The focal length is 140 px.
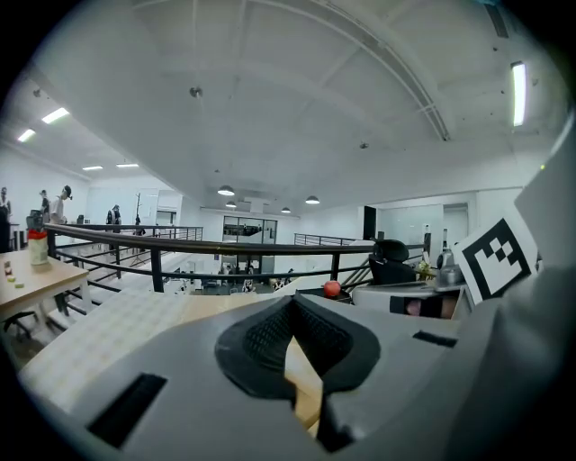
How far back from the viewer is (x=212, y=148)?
127.05 inches

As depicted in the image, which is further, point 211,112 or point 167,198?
point 167,198

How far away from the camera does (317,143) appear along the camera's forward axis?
3236mm

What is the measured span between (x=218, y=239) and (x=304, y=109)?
6406mm

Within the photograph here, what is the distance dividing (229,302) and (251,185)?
19.183 ft

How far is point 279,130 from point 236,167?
222.0 centimetres

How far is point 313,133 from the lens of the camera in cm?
290.8

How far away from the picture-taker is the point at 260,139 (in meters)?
3.12

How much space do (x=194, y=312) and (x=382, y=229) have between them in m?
6.36

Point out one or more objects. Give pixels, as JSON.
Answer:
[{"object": "bright strip light", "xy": [519, 93]}, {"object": "ceiling", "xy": [269, 91]}]

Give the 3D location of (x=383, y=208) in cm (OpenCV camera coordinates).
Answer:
(393.7, -82.8, 500.4)

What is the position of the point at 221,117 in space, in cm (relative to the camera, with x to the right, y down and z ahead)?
(-148.5, -242.5, 229.9)

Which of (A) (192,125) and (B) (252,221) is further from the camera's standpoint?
(B) (252,221)

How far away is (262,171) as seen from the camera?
15.385 feet

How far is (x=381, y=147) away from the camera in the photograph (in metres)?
2.96

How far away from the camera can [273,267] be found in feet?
27.73

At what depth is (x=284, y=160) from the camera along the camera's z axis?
13.344 ft

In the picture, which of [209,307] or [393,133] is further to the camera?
[393,133]
